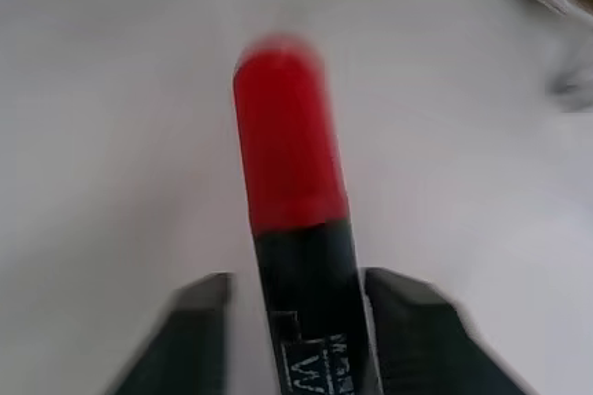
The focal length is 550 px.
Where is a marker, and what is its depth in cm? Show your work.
Location: (297, 200)
Endpoints: (269, 316), (363, 301)
Size in pixels = √((363 - 269)² + (316 - 301)²) = 95 px
Physical size ≈ 1.6 cm
Distance = focal length × physical size / size in pixels = 550 × 1.6 / 95 = 9.3 cm
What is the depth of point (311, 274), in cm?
9.0
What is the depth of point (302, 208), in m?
0.090
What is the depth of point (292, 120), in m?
0.089
